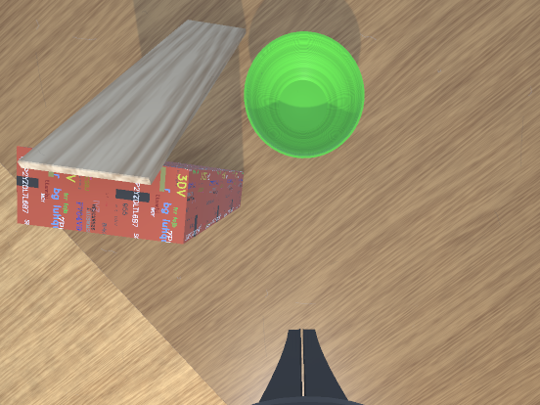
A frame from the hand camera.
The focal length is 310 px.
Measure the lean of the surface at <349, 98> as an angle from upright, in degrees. 36 deg
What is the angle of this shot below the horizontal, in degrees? 83 deg
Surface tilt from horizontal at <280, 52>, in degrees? 58 deg
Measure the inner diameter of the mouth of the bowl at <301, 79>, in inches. 4.5 inches
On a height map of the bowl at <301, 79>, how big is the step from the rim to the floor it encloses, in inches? 1.6 inches
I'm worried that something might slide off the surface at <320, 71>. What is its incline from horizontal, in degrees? 47 deg
